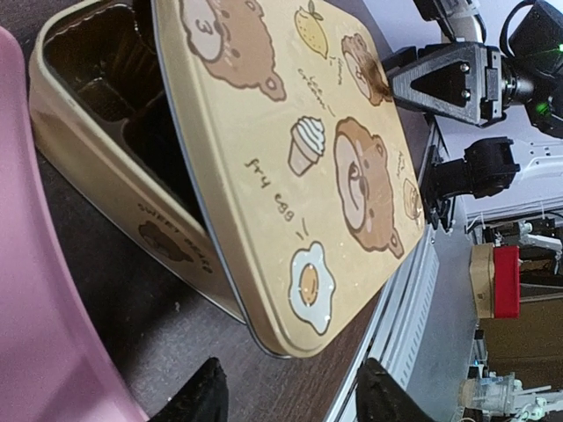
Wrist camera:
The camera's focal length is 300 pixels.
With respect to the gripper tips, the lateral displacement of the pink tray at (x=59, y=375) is 0.098 metres left.
